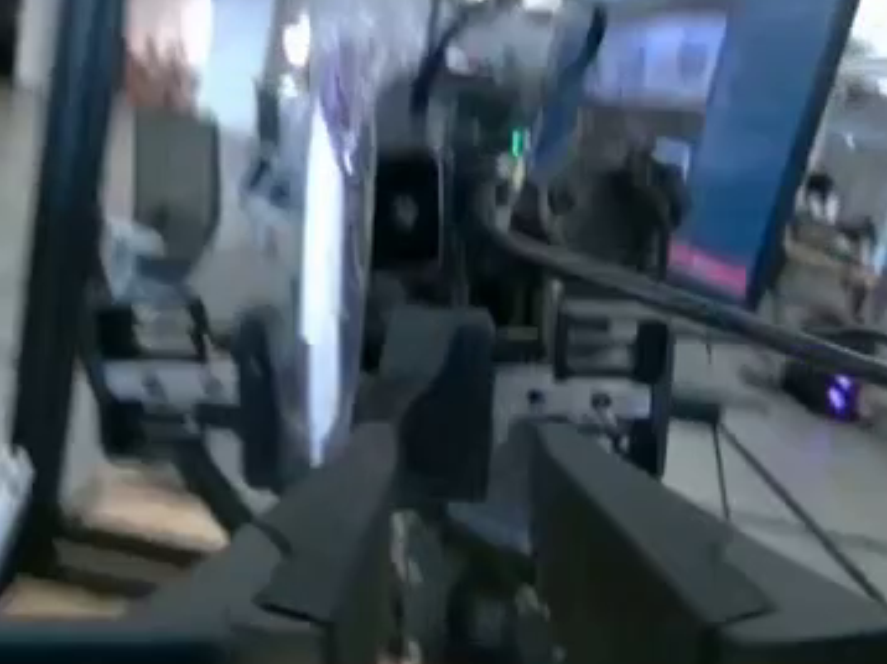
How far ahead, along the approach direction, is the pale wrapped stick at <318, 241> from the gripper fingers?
0.069 m more.
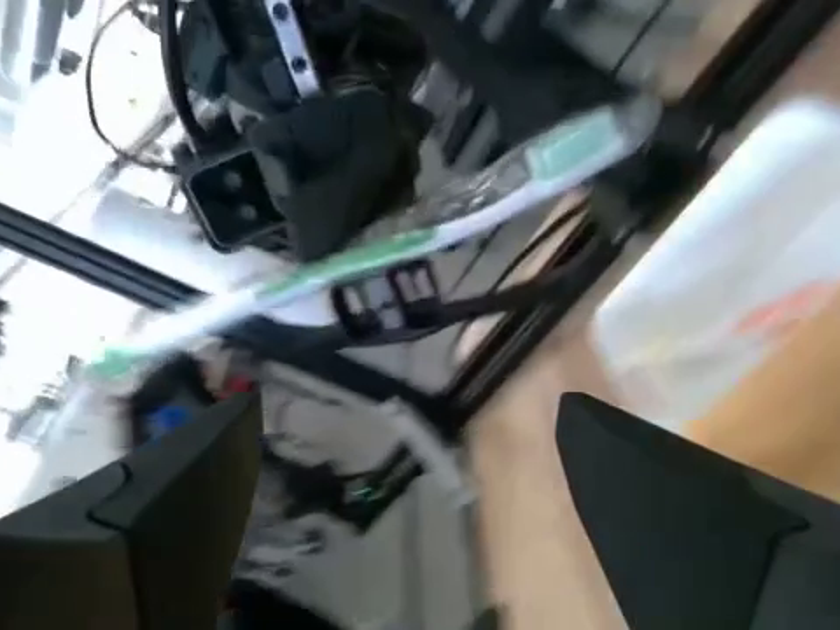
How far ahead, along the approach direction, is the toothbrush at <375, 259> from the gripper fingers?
0.075 m more.
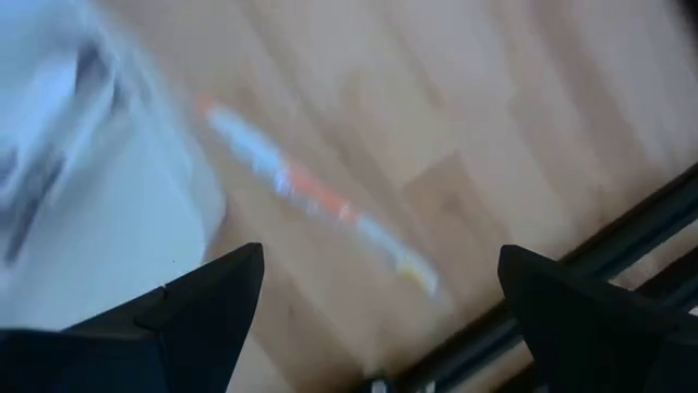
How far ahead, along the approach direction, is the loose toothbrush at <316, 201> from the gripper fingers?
0.115 m more.
